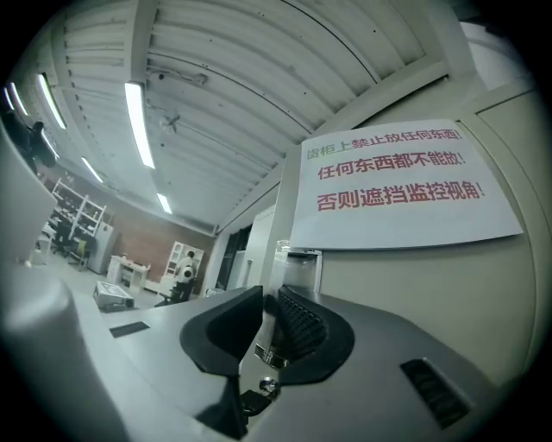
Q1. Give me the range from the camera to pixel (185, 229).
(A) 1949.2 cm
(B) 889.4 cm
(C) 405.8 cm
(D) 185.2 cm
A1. C

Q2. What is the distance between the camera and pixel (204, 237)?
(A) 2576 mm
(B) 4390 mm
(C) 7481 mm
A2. B

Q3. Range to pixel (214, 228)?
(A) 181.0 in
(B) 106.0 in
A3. A

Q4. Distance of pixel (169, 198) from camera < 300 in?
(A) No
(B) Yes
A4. B

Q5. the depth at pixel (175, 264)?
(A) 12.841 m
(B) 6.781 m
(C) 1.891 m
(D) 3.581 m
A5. D

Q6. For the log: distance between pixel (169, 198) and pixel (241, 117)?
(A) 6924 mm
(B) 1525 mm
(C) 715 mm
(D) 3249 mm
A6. D

